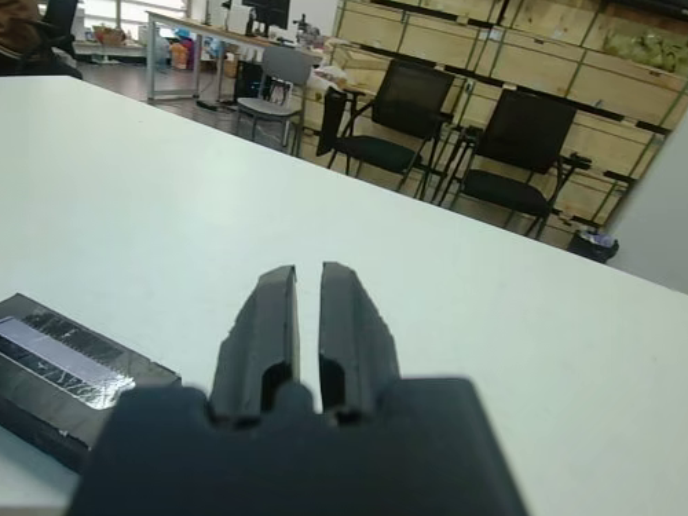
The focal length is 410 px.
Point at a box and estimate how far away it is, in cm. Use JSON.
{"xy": [50, 377], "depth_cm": 19.7}
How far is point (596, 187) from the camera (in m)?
2.44
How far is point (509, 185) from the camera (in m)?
2.27
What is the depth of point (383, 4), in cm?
257.0
